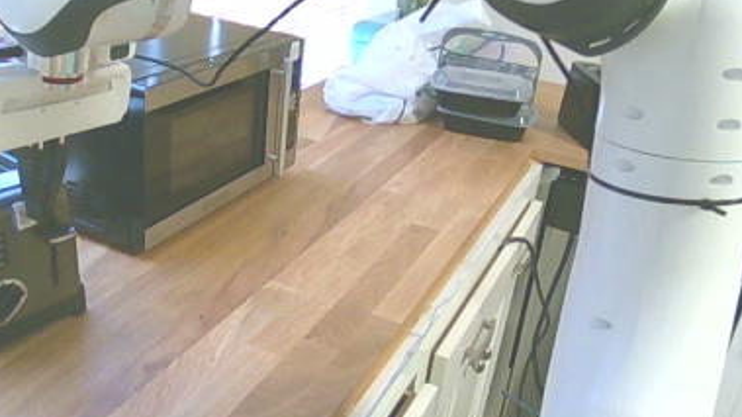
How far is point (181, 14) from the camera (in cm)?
69.2
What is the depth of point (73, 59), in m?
0.73
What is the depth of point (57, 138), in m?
0.80
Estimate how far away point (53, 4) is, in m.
0.58
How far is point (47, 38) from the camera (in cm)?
59.5
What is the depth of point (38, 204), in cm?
82.2
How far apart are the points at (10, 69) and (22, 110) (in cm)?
4.1
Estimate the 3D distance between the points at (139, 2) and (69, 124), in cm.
20.9
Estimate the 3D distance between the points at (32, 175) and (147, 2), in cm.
25.8
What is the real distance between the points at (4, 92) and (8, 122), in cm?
3.1
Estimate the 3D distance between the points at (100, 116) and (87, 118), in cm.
2.0
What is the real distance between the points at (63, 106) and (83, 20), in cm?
21.5
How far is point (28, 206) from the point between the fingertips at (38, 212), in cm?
1.2
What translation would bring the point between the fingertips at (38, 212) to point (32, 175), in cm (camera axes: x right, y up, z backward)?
0.9, 3.8, 3.8
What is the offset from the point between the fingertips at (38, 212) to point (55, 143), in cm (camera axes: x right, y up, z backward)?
3.3, 7.0, 3.8
